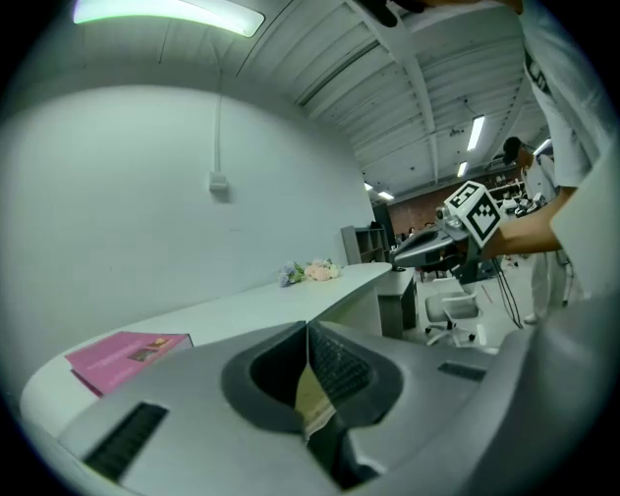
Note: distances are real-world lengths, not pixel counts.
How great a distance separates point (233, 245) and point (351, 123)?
2.24 m

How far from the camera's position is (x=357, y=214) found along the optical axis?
1575 mm

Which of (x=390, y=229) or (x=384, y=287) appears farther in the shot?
(x=390, y=229)

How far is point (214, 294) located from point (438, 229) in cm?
78.7

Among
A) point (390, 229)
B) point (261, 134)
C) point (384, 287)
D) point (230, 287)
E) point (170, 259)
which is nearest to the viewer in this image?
point (170, 259)

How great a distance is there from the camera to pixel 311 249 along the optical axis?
1.02 m

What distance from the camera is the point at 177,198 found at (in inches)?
20.10

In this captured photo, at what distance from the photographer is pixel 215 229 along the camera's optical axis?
62.3 centimetres

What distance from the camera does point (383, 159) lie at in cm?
259.4

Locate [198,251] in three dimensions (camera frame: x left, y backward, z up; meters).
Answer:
(0.486, -0.558, -0.017)

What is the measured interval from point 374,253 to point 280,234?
3.756 feet

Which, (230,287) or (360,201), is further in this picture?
(360,201)

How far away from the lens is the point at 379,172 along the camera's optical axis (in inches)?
126.97

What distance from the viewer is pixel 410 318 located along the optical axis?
4.705ft

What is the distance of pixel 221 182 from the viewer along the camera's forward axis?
64.1 centimetres

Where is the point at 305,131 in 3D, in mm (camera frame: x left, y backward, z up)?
(45, -1231, 1149)

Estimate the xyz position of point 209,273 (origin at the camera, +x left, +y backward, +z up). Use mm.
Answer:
(443, -575, -113)

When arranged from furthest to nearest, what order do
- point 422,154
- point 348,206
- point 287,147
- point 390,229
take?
point 422,154 → point 390,229 → point 348,206 → point 287,147

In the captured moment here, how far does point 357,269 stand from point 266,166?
83.2 cm

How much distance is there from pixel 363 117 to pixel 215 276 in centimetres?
245.8

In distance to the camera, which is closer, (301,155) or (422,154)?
(301,155)

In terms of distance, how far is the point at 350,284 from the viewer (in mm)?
466

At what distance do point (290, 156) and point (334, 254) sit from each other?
0.85 meters
